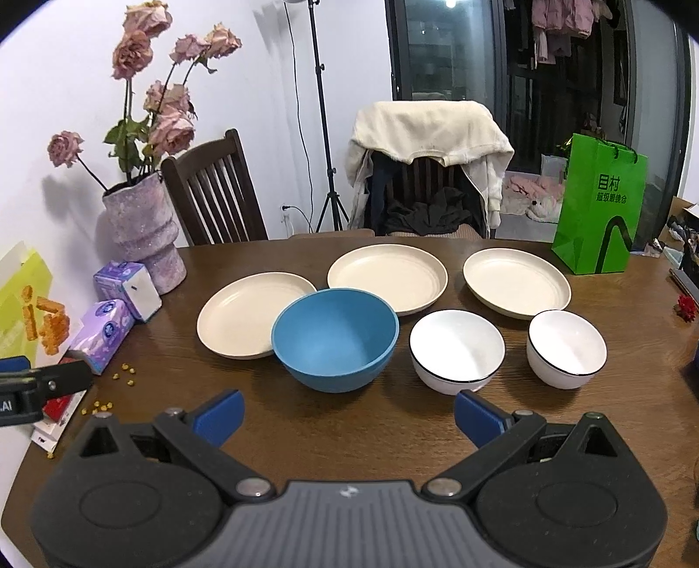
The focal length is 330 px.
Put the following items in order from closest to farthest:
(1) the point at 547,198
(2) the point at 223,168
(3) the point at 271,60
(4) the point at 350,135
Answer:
(2) the point at 223,168, (3) the point at 271,60, (4) the point at 350,135, (1) the point at 547,198

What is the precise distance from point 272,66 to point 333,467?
1735 mm

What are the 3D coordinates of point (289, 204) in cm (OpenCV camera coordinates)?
(-32.8, -60.1, 166.5)

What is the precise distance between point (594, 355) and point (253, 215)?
3.752 ft

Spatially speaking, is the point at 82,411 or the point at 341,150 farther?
the point at 341,150

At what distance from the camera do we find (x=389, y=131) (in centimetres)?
110.9

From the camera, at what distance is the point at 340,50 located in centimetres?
126.0

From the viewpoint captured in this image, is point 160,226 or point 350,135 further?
point 350,135

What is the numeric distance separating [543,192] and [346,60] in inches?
90.44

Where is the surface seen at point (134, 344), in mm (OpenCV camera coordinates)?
(-386, 52, 490)

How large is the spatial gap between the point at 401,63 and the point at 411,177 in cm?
84.4

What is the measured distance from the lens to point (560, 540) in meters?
0.036

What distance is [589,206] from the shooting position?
45.1 centimetres

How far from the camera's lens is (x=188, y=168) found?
76.9cm

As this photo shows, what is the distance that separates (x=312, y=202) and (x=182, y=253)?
1.120 metres

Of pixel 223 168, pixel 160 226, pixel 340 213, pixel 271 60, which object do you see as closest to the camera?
pixel 160 226

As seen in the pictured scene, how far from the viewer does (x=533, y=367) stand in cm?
35.4

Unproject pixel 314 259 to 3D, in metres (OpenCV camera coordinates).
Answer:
(-0.071, -0.113, 0.640)

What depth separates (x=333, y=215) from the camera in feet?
5.791

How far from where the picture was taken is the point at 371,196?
1.279 metres

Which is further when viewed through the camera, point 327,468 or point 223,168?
point 223,168

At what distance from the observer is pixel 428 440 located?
33.1cm

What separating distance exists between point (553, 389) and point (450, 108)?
3.809 ft
